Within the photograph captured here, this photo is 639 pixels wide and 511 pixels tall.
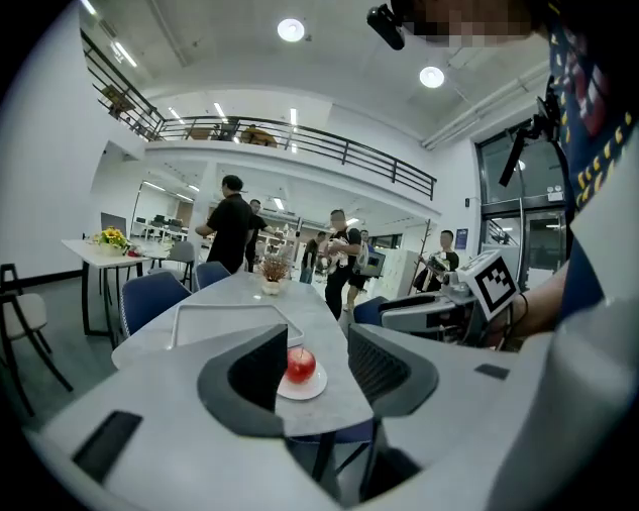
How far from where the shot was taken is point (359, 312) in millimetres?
1105

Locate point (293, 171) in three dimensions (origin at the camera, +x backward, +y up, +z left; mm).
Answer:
(-2710, 1632, 506)

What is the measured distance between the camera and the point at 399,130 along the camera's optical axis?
10.727 feet

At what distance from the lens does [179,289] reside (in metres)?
0.543

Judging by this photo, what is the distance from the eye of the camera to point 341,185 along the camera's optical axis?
2878 mm

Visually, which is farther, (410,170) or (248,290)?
(410,170)

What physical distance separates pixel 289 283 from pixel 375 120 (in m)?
4.639

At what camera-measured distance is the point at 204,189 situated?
8.120 feet

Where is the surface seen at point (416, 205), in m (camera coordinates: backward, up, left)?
(-3.194, 1.188, -2.307)

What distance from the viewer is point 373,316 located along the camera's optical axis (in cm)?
99.9

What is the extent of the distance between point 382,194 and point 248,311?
10.927ft

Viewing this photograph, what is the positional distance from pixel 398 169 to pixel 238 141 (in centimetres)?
394.0

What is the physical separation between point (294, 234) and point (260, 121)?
2760 millimetres

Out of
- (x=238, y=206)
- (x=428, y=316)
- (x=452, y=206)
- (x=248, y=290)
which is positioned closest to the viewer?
(x=428, y=316)

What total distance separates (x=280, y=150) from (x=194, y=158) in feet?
6.313

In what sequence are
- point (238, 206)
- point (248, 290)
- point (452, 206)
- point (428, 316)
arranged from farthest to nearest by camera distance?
point (452, 206) > point (238, 206) > point (248, 290) > point (428, 316)

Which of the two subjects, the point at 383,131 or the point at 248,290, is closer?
the point at 248,290

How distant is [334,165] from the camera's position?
8.972ft

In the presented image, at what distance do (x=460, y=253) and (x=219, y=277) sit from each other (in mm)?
4001

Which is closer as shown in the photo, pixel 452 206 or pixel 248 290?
pixel 248 290

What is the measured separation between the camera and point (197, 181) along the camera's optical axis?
4081 mm

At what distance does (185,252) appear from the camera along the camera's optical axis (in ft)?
4.969

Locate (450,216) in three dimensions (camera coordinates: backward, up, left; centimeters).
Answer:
(-292.0, 91.6, -311.2)
